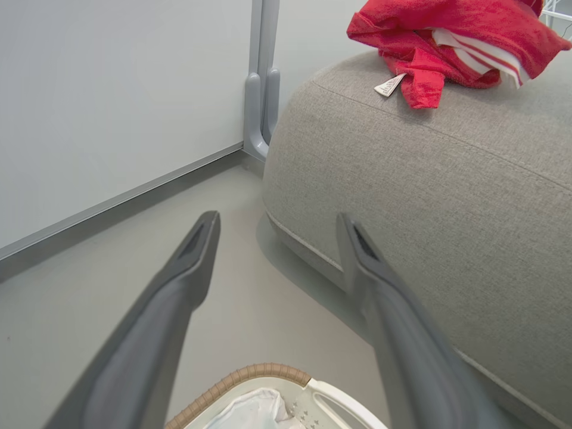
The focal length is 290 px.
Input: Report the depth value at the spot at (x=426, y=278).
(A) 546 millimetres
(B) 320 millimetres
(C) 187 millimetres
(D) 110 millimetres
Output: (B) 320 millimetres
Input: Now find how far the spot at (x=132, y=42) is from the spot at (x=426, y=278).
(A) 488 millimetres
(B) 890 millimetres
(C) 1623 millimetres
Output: (A) 488 millimetres
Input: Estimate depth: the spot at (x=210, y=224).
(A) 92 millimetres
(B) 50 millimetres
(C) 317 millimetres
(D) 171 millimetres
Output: (A) 92 millimetres
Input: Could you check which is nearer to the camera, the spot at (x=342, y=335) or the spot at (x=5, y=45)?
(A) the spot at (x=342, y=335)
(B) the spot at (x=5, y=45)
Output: (B) the spot at (x=5, y=45)
